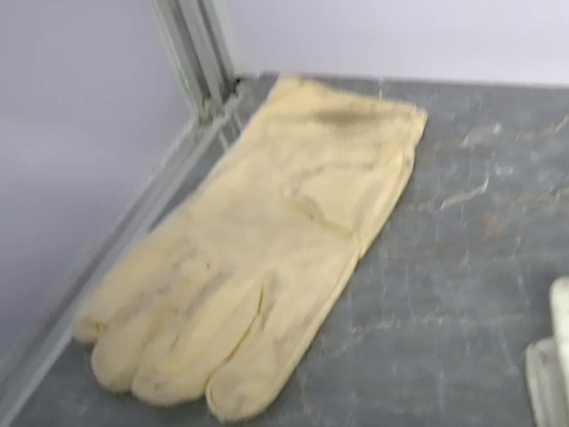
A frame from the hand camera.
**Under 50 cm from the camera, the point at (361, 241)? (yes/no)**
Yes

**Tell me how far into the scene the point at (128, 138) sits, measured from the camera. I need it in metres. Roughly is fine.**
0.47

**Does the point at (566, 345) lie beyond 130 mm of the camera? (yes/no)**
Yes

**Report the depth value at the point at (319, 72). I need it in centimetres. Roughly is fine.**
51

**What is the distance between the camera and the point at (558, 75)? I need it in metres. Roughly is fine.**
0.42

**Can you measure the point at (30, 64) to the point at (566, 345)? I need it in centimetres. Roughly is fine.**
35

